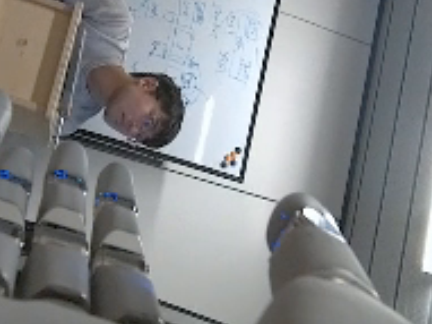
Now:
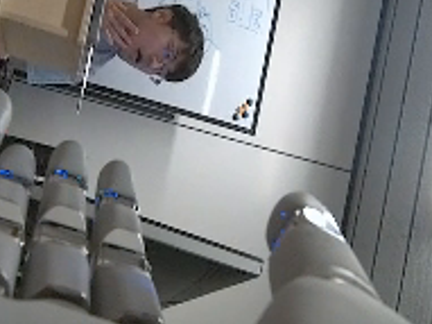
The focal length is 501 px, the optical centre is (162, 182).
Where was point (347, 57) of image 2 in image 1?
[335, 107]
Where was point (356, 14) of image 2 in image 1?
[344, 66]
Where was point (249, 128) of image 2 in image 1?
[238, 175]
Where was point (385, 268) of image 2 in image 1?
hidden
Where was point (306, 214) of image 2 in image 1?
on the gripper
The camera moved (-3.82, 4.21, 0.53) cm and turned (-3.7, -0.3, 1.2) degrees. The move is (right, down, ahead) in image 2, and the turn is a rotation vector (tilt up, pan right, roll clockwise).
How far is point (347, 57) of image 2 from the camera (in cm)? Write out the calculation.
In image 1: (335, 107)
Lens distortion: small, but non-square pixels can throw off triangulation
Depth ≈ 242.6 cm
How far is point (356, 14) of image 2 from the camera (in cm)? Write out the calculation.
In image 1: (344, 66)
Lens distortion: small, but non-square pixels can throw off triangulation
Depth ≈ 243.2 cm
